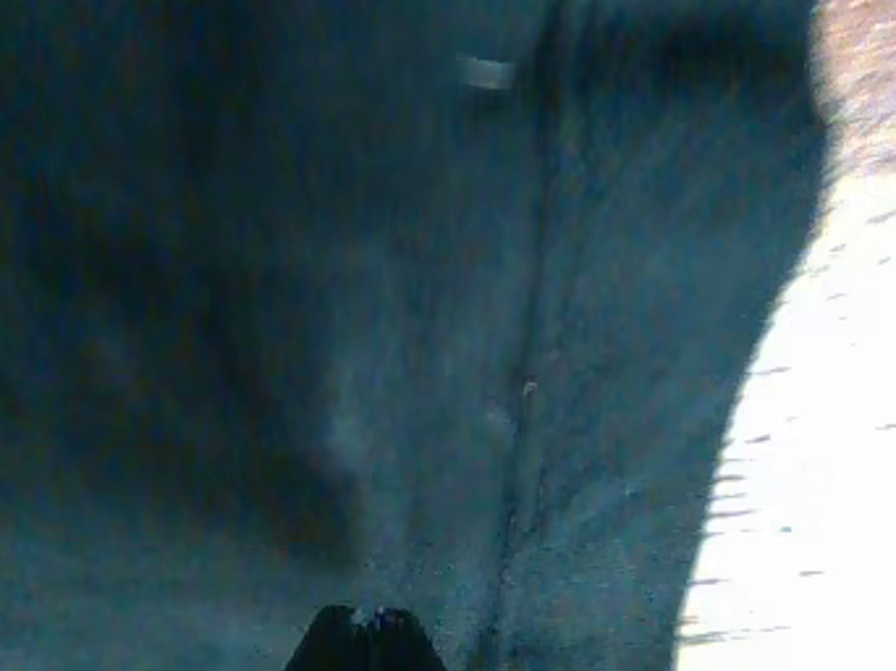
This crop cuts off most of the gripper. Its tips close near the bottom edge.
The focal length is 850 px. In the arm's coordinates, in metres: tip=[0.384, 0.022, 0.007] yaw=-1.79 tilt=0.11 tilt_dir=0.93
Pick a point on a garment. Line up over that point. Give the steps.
Garment: pixel (129, 321)
Where the gripper would land: (374, 572)
Gap right in the image ≈ -0.029 m
Gap up in the image ≈ 0.033 m
Image right, in the arm's axes = (cos(yaw), sin(yaw)) = (cos(-1.79), sin(-1.79)) = (-0.217, -0.976)
Image up, in the arm's axes = (-sin(yaw), cos(yaw)) = (0.976, -0.217)
Move = gap right × image right + gap up × image up = -0.029 × (-0.217, -0.976) + 0.033 × (0.976, -0.217) = (0.039, 0.021) m
New position = tip + move = (0.384, 0.022) + (0.039, 0.021) = (0.423, 0.043) m
Length of the move = √(0.039² + 0.021²) = 0.044 m
Lined up before the move (within 0.02 m)? 0.044 ≥ 0.02, so no
